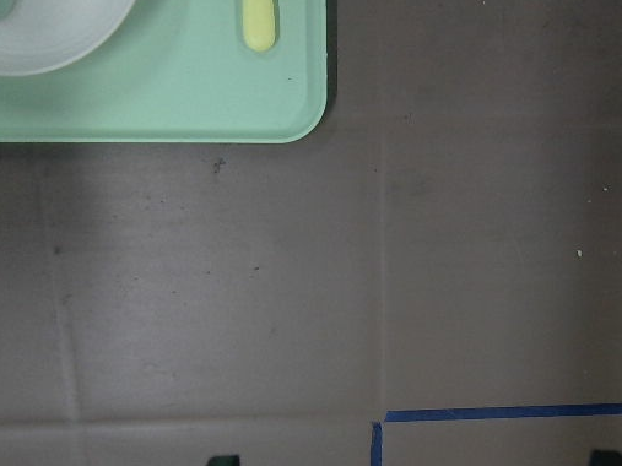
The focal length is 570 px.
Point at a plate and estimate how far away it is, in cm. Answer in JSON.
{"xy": [61, 22], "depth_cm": 39.2}
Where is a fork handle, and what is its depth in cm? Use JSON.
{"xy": [258, 10], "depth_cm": 39.4}
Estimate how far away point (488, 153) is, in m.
0.43
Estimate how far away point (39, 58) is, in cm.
39.4
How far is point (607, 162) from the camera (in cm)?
43.6
